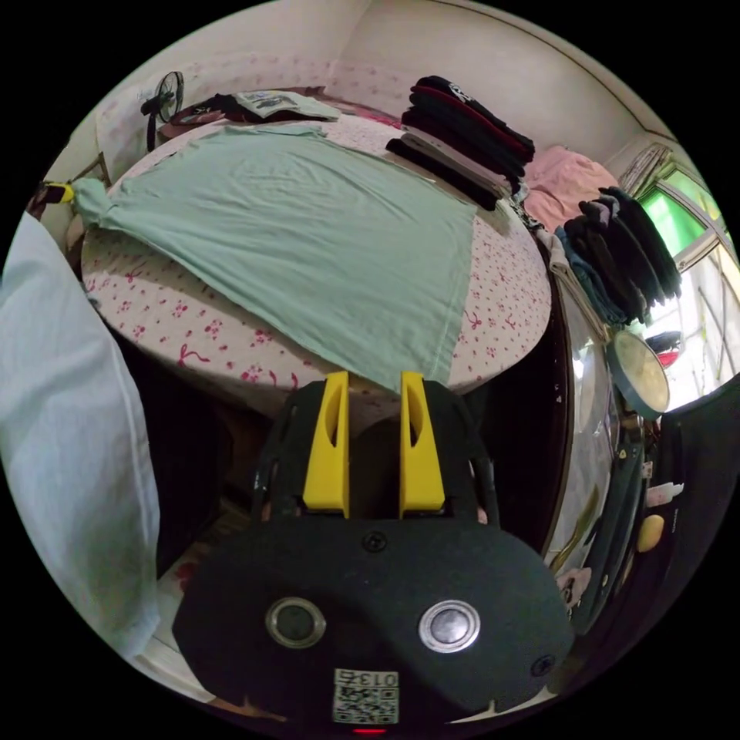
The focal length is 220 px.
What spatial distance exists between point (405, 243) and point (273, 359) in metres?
0.253

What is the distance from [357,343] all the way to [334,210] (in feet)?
0.739

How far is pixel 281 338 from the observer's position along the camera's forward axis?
0.637 feet

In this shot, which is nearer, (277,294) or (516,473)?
(277,294)

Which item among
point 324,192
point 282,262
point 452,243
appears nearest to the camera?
point 282,262

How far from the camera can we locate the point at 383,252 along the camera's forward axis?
267mm

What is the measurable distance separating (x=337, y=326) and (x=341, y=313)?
0.055 ft

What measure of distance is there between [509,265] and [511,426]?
0.403 m

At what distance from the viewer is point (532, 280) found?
16.76 inches

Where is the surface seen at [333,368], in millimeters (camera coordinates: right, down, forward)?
(-35, -5, 201)

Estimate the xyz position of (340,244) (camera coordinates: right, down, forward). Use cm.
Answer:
(-3.9, -16.6, 24.8)

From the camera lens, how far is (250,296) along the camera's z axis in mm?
191

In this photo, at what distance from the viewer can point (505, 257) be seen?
0.405 m

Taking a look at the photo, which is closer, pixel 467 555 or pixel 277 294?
pixel 467 555

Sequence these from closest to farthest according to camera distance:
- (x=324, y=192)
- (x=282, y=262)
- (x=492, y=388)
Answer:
1. (x=282, y=262)
2. (x=324, y=192)
3. (x=492, y=388)

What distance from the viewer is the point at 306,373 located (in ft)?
0.629

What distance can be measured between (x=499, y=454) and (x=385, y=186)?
68.5cm

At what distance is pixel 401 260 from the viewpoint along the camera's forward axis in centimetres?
27.2

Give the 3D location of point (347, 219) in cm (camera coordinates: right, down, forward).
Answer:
(-3.5, -22.7, 27.0)

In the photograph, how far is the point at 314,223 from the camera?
248 millimetres

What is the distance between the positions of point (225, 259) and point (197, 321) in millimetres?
83

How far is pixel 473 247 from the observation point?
362mm

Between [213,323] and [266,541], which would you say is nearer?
[266,541]
